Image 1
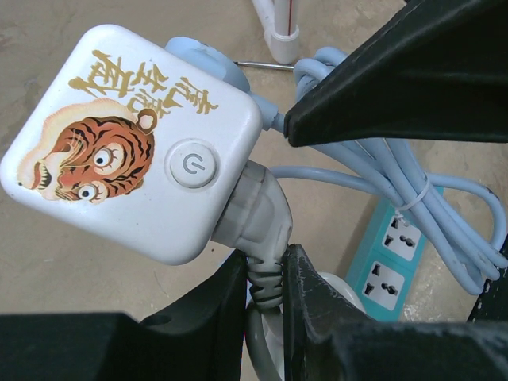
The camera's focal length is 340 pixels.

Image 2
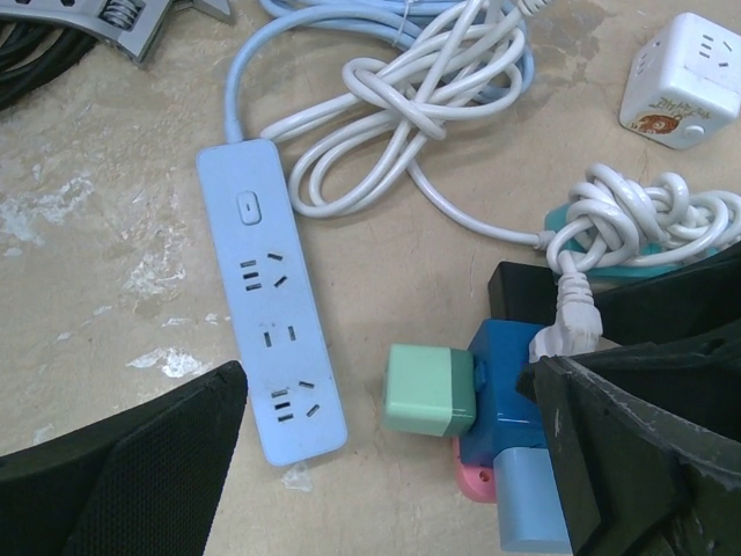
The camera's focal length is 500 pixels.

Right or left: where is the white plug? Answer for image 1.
left
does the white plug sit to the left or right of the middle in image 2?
right
